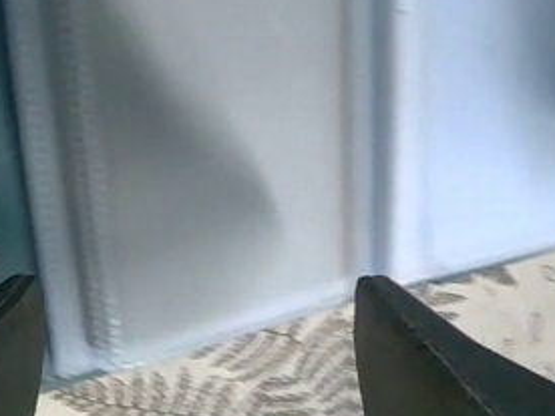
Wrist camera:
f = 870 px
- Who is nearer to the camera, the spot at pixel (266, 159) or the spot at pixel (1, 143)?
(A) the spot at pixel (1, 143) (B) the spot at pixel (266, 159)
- A
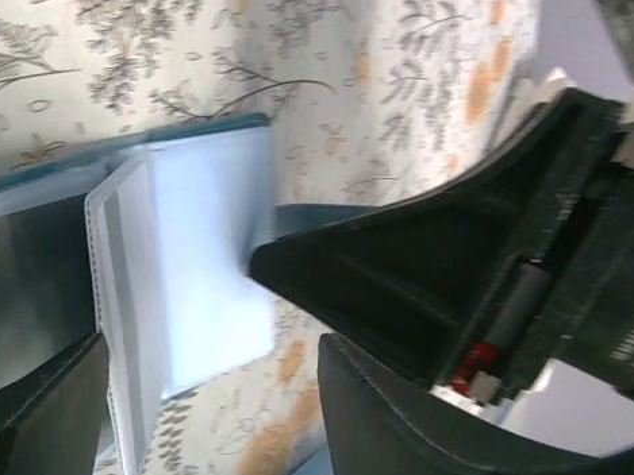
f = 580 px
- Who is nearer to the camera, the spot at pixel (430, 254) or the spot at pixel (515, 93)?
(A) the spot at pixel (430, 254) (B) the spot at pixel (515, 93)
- A
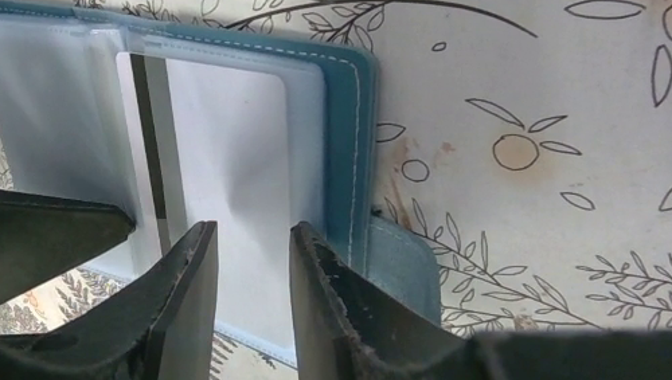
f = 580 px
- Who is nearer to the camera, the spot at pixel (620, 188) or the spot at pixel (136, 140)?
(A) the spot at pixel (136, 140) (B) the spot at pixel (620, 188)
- B
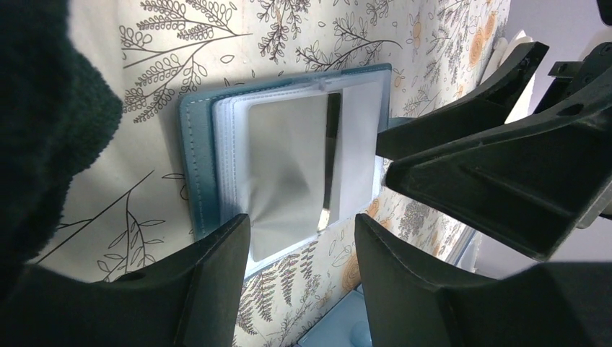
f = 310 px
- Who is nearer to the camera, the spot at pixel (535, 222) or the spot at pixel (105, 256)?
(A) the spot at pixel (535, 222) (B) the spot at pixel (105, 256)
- B
